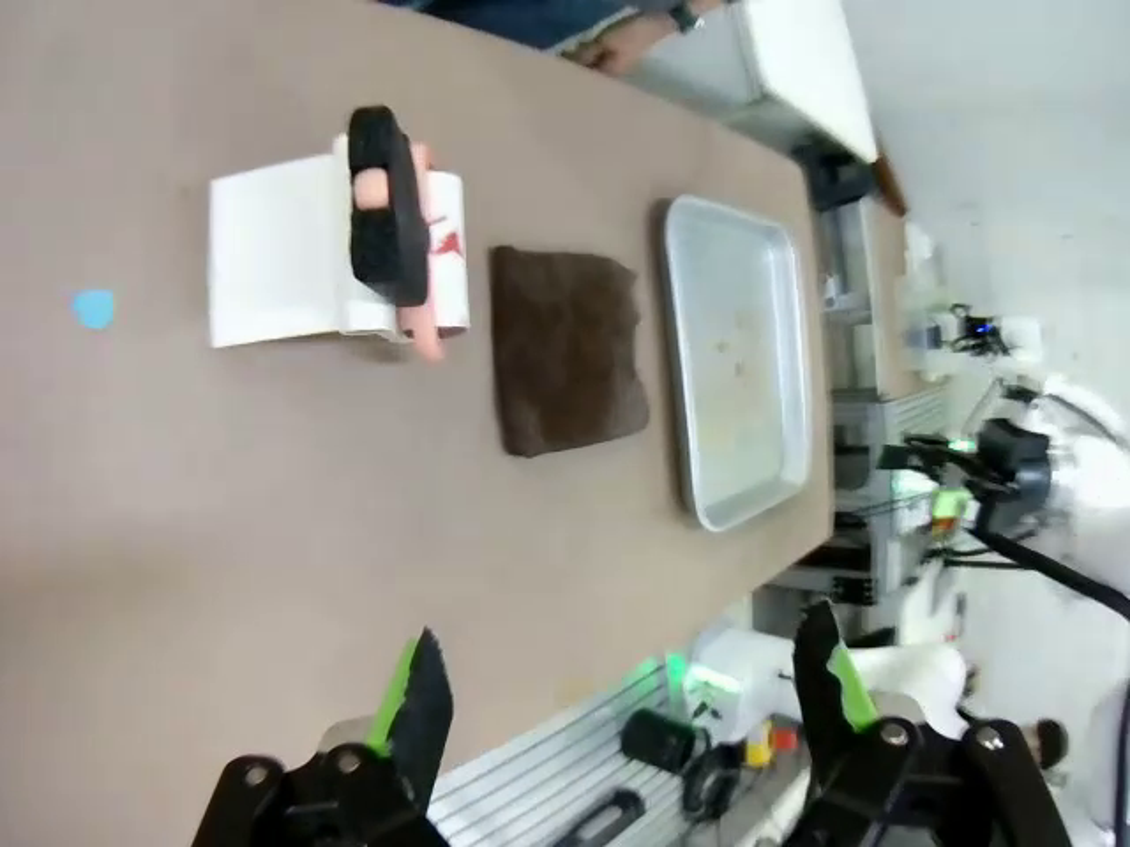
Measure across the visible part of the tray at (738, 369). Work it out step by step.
Actual span: about 36.0 cm
Edge pixels: (726, 207), (752, 516)
Span in pixels = sqrt((752 - 726)^2 + (516 - 207)^2) = 310 px
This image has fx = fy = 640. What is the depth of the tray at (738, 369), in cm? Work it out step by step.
Depth = focal length * actual span / span in pixels = 640 * 36.0 / 310 = 74.3 cm
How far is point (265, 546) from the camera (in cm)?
35.6
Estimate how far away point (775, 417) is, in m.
0.81
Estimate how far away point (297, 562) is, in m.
0.37
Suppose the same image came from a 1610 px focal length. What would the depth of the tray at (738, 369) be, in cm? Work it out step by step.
Depth = focal length * actual span / span in pixels = 1610 * 36.0 / 310 = 187.0 cm
